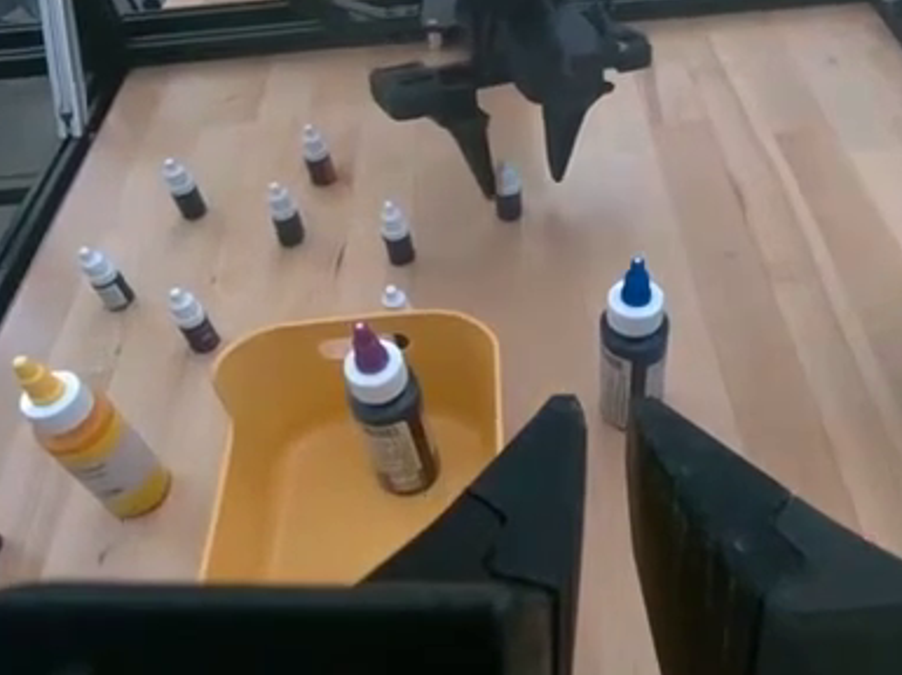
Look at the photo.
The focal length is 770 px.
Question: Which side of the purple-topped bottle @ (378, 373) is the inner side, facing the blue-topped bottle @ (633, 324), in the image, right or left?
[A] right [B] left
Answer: A

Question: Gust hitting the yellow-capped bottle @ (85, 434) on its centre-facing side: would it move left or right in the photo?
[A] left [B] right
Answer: A

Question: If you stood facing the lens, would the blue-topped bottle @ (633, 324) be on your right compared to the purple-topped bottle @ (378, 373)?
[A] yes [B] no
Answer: B

